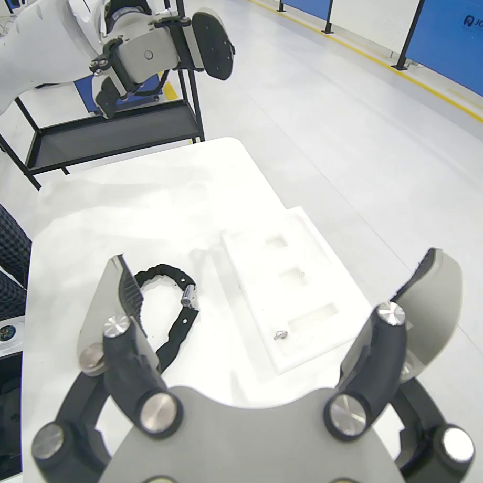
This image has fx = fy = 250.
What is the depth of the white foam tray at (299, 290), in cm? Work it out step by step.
Physical span ≈ 29.5 cm
Edges: (272, 217), (327, 351)
Span in pixels = √((327 - 272)² + (351 - 217)²) = 145 px
Distance from the camera = focal length × physical span / span in pixels = 250 × 29.5 / 145 = 50.9 cm
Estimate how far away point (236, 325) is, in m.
0.468
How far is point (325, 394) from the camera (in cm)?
6.2
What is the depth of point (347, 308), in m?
0.460
